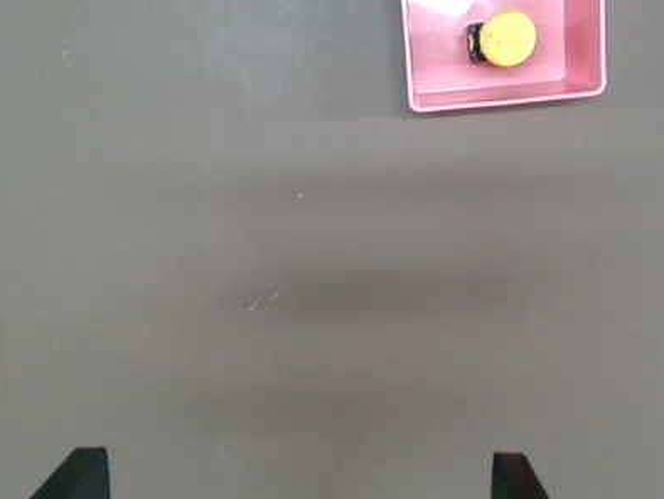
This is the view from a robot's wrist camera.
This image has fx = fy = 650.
In this gripper camera view, is the yellow button located at (508, 34) narrow enough to fit between fingers that open to 2.6 inches? Return JSON.
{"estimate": true}

In this wrist photo, which way must the yellow button located at (508, 34) be shifted sideways to sit at the horizontal centre? Return JSON.
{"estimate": "left"}

